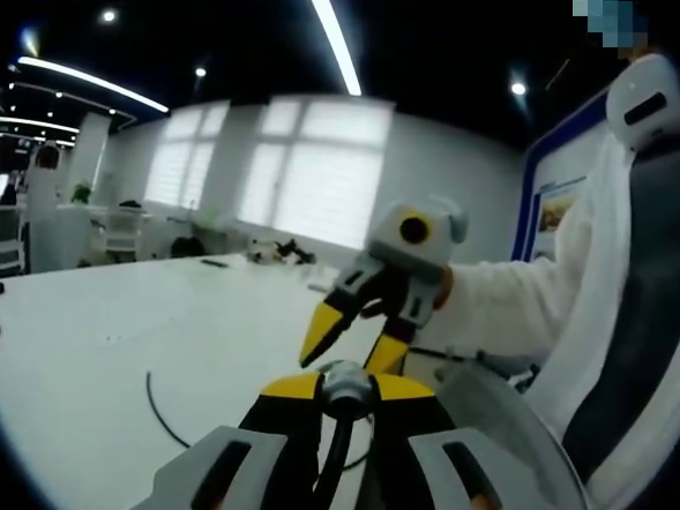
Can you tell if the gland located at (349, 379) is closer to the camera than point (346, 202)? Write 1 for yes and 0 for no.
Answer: 1
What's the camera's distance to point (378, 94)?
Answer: About 2.31 m.
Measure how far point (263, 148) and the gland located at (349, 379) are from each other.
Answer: About 3.04 m.
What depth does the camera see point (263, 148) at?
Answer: About 2.66 m.
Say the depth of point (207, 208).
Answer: About 2.85 m.
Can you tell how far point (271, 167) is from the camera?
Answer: About 2.65 m.
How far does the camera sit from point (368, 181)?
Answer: About 2.46 m.
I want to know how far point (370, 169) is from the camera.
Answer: About 2.45 m.
